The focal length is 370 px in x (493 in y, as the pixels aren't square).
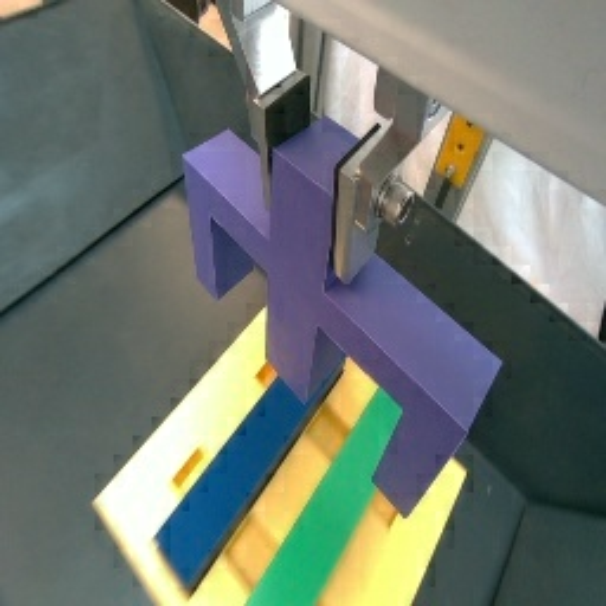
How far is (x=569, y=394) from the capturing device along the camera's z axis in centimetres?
33.1

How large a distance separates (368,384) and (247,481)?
14.3 cm

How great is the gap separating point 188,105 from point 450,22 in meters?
0.512

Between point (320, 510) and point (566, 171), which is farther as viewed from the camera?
point (320, 510)

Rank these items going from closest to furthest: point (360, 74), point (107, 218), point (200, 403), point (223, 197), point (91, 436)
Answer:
point (223, 197) → point (200, 403) → point (91, 436) → point (360, 74) → point (107, 218)

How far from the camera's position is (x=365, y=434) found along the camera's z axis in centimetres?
31.8

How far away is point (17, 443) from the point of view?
36.3 cm

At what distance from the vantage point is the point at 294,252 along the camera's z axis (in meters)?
0.149

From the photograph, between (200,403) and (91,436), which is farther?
(91,436)

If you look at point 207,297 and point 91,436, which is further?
point 207,297

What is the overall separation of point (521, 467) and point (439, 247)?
195 millimetres

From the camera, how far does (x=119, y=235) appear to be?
492 mm

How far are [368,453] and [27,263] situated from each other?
16.50 inches

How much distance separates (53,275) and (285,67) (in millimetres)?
440

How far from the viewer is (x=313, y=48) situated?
45.0 cm

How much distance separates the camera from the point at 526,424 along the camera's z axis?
14.36 inches

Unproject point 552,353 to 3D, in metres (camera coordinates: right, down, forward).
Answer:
(0.231, 0.035, 0.329)

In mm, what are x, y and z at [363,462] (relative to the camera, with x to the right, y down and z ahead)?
(56, 100, 307)

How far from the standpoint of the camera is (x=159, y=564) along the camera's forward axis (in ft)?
0.931

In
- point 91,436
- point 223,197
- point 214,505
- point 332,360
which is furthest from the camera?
point 91,436

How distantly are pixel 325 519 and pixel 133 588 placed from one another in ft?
0.590

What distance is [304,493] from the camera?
0.317 meters

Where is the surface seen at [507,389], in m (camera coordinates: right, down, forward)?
(0.211, 0.065, 0.366)
